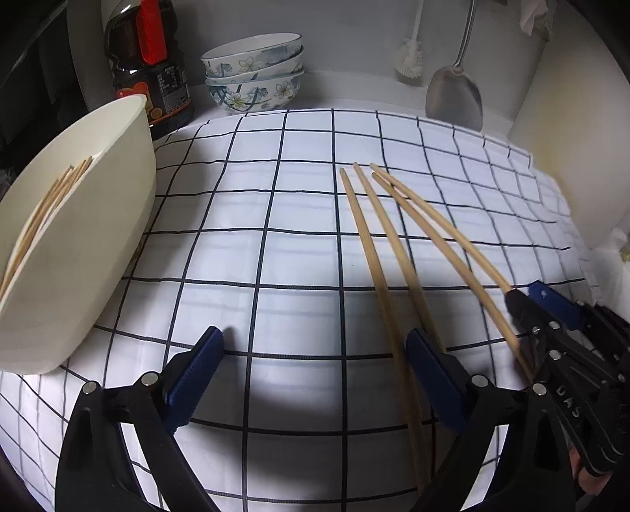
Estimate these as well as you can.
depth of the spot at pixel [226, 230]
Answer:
about 15.2 centimetres
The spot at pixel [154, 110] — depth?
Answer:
about 19.9 centimetres
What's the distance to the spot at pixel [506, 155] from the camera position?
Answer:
about 21.5 centimetres
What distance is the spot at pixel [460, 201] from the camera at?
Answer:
about 18.1 centimetres
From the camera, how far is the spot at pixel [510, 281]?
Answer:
about 14.1 centimetres
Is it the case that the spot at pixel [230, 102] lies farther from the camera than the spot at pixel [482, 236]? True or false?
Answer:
true
